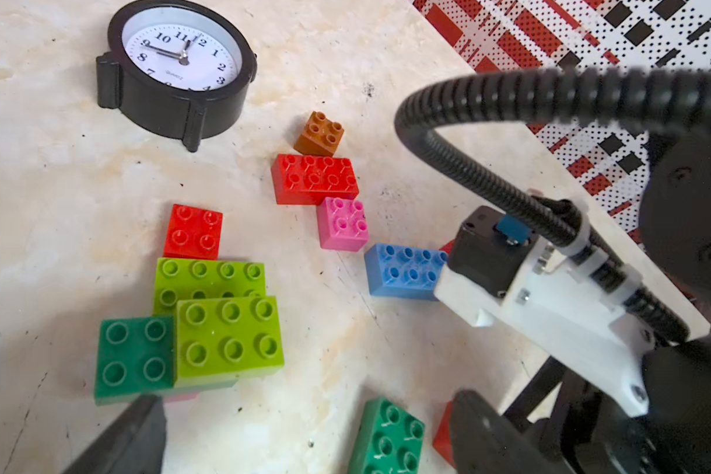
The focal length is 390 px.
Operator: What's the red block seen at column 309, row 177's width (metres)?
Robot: 0.035
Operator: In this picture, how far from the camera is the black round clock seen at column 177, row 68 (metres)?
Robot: 0.296
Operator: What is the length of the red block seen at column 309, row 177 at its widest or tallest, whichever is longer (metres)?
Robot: 0.067
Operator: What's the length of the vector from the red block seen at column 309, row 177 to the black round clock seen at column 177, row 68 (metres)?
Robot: 0.126
